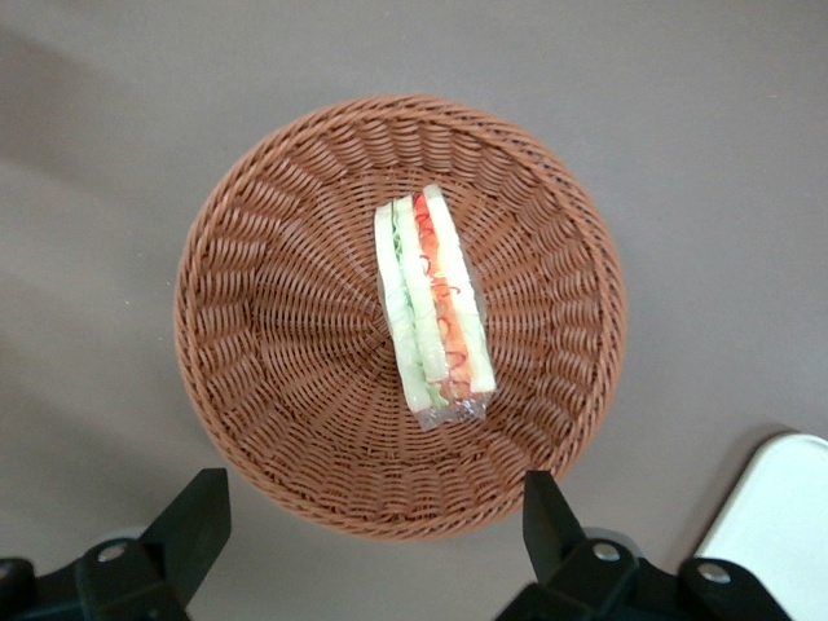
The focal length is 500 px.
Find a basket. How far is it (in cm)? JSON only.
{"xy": [285, 388], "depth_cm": 37.6}
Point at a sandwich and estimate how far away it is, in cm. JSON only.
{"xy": [434, 304], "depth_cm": 26.6}
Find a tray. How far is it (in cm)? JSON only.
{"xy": [783, 531], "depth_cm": 39.4}
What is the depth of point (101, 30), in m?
0.350
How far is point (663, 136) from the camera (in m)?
0.354
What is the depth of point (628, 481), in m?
0.393
